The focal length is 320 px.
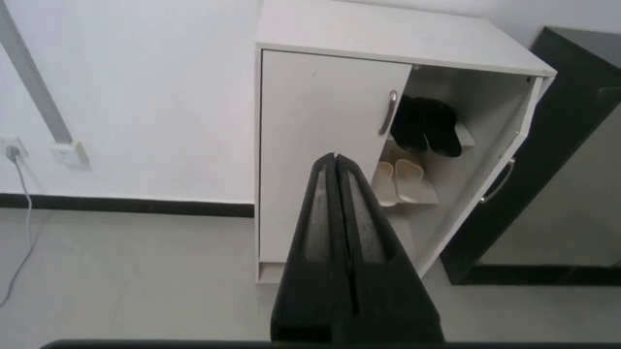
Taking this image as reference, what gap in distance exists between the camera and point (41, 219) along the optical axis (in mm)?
1212

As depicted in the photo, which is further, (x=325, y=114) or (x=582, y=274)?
(x=582, y=274)

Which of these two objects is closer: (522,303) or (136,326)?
(136,326)

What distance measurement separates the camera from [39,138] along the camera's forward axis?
40.34 inches

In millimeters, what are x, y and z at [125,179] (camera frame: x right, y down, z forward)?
(-674, 13, 1168)

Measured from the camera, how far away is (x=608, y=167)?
0.826 meters

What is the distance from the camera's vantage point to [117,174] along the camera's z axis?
114.4 cm

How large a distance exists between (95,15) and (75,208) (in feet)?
2.638

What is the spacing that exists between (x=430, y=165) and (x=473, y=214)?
0.241 metres

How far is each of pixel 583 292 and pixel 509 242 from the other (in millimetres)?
591

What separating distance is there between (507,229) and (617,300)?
793 mm

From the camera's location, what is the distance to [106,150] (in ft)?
3.518

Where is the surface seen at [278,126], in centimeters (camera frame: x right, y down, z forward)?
(-6.0, -10.2, 64.9)

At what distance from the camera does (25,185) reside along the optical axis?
1167 millimetres

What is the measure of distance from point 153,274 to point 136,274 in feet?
0.194

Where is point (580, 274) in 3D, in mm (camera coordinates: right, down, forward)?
(1102, 400, 1271)

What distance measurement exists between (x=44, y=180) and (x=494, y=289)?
1.764 meters

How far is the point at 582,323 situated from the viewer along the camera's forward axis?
120.6 centimetres

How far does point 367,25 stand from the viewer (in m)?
0.660

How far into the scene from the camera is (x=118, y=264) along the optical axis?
1.136 m

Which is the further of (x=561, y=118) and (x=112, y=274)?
(x=112, y=274)

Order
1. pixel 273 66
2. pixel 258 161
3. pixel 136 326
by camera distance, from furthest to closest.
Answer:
pixel 136 326 > pixel 258 161 > pixel 273 66

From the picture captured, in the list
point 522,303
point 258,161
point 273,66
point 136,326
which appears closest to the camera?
point 273,66
